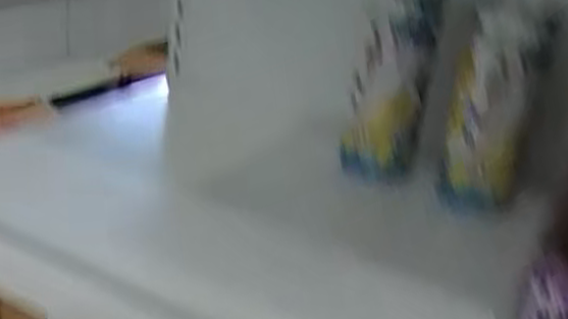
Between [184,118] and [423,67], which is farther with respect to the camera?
[184,118]

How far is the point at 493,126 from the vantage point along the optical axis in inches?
20.17

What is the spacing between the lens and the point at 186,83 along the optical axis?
0.690m

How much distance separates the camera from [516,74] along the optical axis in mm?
497

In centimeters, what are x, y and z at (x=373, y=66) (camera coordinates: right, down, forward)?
(5.8, -6.0, 53.6)

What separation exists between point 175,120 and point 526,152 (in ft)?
1.120

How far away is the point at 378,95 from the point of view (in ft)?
1.825

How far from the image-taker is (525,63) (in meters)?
0.493

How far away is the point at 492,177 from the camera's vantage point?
52.5cm

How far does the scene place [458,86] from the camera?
0.533m

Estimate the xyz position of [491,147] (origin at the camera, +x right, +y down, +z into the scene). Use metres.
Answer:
(0.128, -0.007, 0.516)

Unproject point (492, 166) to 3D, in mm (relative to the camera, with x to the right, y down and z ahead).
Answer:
(130, 5, 521)

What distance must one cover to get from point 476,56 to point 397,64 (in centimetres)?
5.4

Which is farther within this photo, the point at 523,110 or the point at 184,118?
the point at 184,118

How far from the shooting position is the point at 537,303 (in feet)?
1.168

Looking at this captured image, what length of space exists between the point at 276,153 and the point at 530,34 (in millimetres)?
211

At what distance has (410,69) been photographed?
0.545 m

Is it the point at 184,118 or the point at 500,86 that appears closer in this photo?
the point at 500,86

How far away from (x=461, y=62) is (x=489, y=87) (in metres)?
0.032

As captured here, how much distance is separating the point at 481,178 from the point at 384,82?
89 millimetres

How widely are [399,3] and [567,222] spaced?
0.223 metres
